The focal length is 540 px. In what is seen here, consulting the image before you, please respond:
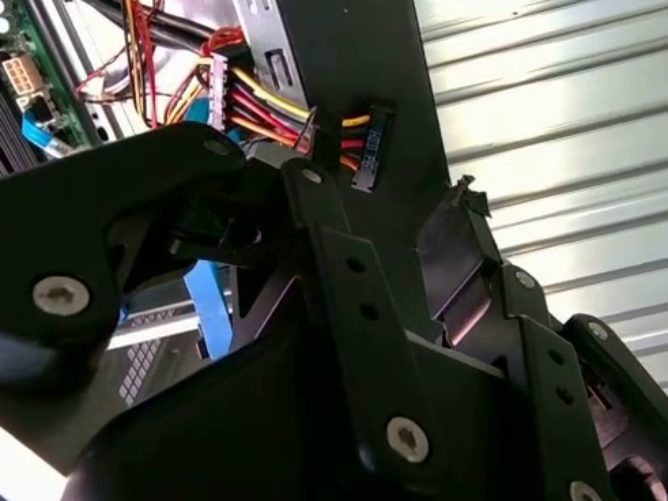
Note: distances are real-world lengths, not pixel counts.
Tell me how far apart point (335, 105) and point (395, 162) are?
0.03 metres

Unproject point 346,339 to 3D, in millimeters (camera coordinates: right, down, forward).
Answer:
(2, 12, 75)

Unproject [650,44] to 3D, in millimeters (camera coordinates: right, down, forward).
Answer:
(193, -125, 311)

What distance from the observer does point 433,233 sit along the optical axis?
15.1cm

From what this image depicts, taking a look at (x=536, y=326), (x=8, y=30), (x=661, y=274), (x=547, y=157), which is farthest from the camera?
(x=661, y=274)

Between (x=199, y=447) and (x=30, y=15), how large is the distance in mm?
321

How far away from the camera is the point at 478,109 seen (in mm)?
333

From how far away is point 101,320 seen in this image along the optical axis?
0.07 metres

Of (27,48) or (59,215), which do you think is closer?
(59,215)

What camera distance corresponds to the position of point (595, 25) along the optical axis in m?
0.31

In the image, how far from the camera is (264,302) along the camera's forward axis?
0.10 metres

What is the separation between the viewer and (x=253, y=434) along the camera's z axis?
67 mm

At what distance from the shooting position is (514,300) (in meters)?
0.11

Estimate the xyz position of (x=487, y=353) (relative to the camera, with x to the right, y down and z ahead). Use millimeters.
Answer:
(30, 20, 106)

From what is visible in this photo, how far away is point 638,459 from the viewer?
0.10 meters

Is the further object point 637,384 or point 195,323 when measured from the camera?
point 195,323

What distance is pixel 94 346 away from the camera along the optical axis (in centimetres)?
6.7

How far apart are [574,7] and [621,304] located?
0.23 meters

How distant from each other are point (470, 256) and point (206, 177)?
66mm

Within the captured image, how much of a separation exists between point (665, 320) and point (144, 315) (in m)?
0.39

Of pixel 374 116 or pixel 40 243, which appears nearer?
pixel 40 243

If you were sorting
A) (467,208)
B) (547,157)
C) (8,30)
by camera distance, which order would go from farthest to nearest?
(547,157), (8,30), (467,208)

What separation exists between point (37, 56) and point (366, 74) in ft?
0.79
